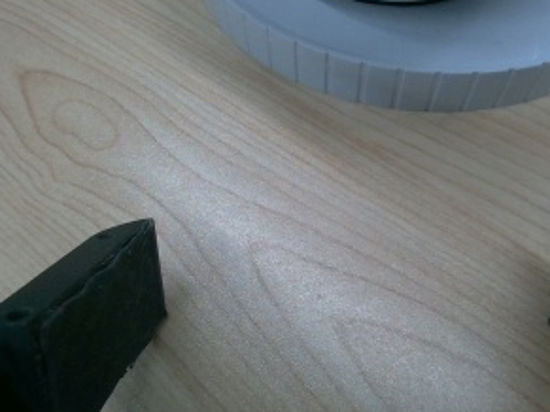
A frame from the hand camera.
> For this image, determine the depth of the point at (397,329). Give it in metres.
I'd estimate 0.090 metres.
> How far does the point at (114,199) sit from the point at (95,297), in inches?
Somewhere around 2.1 inches.
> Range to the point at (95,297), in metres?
Roughly 0.067 metres from the viewpoint.
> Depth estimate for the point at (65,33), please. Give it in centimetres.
About 14.8 centimetres from the camera.
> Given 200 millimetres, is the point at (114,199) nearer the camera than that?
yep
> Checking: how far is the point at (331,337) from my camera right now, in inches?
About 3.6 inches.
